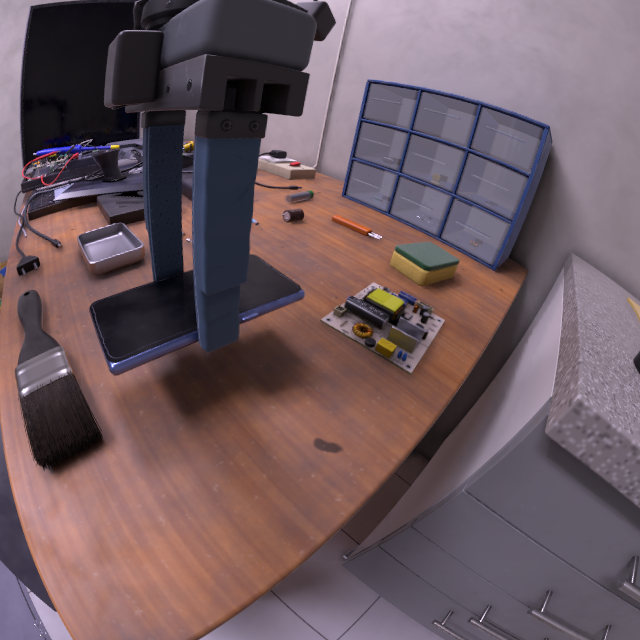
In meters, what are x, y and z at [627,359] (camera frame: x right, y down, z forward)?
(0.295, 0.038, 0.187)

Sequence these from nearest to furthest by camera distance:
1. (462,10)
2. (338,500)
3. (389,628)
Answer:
1. (338,500)
2. (462,10)
3. (389,628)

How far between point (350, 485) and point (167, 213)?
8.49 inches

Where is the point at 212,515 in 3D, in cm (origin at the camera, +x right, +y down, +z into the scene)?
(-6.0, 10.9, 14.0)

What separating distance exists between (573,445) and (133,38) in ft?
1.068

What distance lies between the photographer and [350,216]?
588 millimetres

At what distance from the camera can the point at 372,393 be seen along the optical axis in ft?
0.776

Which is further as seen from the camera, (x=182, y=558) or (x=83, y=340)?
(x=83, y=340)

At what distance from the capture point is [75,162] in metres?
0.520

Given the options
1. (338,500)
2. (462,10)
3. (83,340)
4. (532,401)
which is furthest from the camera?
(462,10)

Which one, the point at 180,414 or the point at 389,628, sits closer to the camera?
the point at 180,414

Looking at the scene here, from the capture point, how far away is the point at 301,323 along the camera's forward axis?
291mm

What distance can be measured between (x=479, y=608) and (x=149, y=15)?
733 mm

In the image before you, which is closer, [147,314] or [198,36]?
[198,36]

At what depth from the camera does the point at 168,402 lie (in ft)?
0.634

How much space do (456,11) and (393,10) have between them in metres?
0.188

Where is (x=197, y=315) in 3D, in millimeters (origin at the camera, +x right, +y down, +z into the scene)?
(-68, -2, 162)

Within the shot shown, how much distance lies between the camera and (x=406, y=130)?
0.531 m

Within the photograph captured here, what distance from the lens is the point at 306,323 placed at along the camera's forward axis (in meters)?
0.292

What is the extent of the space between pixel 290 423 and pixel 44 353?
0.205m

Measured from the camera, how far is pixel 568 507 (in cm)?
17.6

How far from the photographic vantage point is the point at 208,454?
0.559 feet

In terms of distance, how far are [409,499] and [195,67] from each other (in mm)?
733
